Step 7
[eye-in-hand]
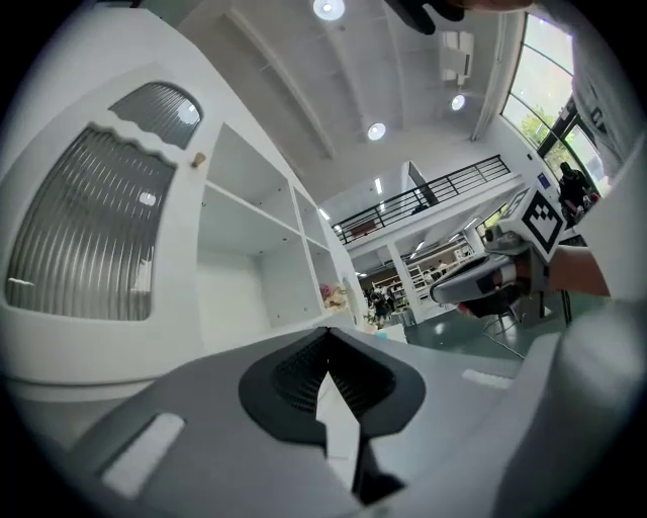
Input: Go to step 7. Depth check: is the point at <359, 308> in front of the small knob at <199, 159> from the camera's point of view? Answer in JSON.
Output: {"answer": false}
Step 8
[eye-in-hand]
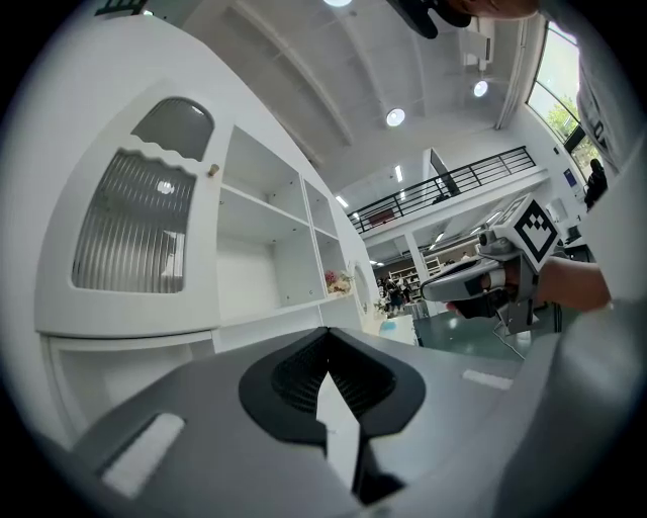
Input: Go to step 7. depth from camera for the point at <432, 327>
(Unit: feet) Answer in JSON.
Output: {"answer_ft": 9.4}
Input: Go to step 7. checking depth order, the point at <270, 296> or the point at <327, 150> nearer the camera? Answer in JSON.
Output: {"answer": "point at <270, 296>"}
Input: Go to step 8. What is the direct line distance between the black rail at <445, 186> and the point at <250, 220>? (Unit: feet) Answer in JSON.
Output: {"answer_ft": 17.7}
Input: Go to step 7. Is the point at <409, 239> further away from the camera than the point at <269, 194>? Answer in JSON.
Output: {"answer": true}
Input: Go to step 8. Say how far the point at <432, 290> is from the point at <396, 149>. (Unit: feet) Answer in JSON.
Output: {"answer_ft": 19.1}
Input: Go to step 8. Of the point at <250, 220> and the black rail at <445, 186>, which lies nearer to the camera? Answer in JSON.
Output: {"answer": "point at <250, 220>"}
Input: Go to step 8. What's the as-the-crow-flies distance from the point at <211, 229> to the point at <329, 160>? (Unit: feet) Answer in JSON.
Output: {"answer_ft": 18.1}
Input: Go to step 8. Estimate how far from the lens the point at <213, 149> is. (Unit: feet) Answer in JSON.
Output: {"answer_ft": 0.9}
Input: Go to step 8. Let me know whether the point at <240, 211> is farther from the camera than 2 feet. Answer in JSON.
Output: {"answer": false}
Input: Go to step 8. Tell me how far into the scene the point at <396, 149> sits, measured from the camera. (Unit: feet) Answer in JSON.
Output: {"answer_ft": 13.6}
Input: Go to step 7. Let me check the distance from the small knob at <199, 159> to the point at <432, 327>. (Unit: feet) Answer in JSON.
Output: {"answer_ft": 13.5}
